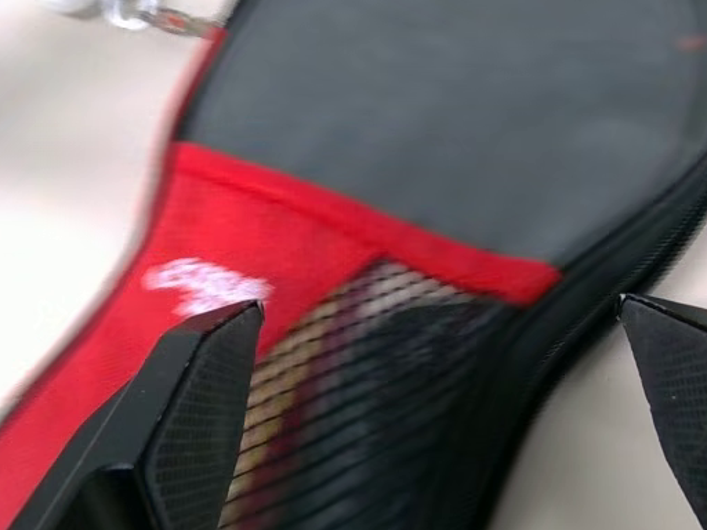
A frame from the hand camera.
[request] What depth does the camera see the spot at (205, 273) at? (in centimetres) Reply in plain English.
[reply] The distance from the camera to the spot at (205, 273) is 15.6 cm.
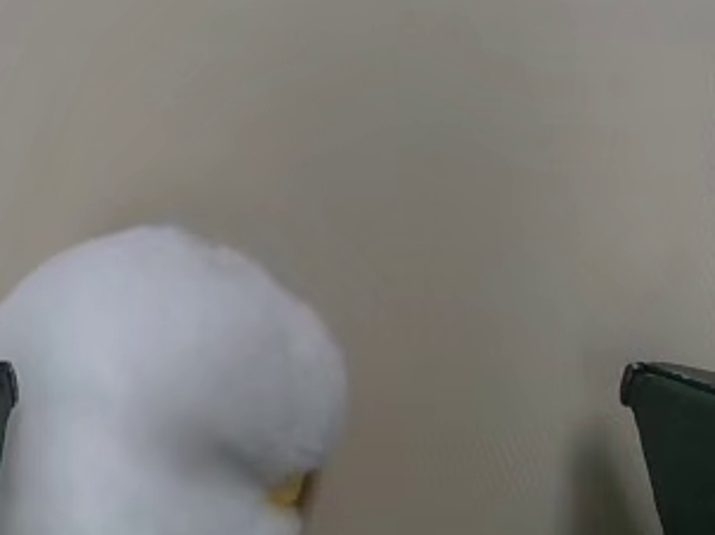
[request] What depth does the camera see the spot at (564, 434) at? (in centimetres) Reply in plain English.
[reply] The distance from the camera to the spot at (564, 434) is 11.9 cm.
